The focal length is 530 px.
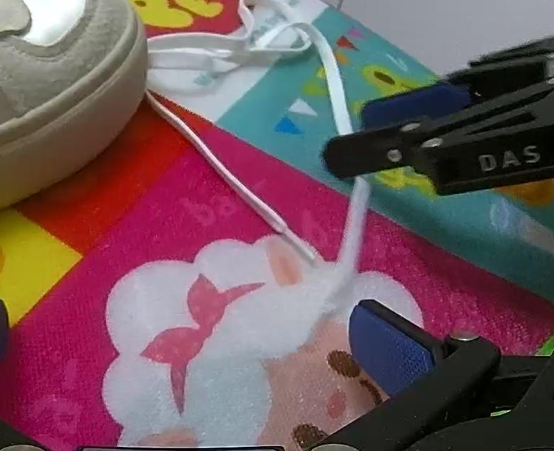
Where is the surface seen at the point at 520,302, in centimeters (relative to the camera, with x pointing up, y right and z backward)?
(-3.9, 12.0, -24.2)

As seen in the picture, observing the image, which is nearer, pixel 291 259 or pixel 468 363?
pixel 468 363

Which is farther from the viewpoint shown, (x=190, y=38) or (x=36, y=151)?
(x=190, y=38)

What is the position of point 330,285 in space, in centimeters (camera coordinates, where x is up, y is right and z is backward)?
(-2.3, 2.1, -20.5)

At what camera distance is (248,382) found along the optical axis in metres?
0.17

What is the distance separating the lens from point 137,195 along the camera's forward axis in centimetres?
20.1

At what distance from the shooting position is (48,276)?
16.4cm

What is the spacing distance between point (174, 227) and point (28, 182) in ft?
0.18

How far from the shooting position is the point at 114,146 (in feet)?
0.70

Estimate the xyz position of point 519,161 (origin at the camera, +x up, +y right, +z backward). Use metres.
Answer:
(0.019, 0.084, -0.171)

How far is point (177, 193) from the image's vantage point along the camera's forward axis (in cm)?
20.9

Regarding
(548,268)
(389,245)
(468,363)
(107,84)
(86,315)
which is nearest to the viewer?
(468,363)

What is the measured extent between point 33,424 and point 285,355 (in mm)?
83

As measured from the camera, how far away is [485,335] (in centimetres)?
22.1

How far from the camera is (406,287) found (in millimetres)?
219

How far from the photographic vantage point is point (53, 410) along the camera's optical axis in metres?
0.14

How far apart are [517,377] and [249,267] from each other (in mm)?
119

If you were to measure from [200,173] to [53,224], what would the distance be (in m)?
0.07

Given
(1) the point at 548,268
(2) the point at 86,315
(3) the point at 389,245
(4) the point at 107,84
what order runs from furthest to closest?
(1) the point at 548,268
(3) the point at 389,245
(4) the point at 107,84
(2) the point at 86,315

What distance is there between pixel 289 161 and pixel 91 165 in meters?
0.09

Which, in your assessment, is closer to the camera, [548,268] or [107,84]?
[107,84]

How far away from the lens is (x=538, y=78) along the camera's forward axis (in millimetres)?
225

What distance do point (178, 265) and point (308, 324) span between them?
50 mm
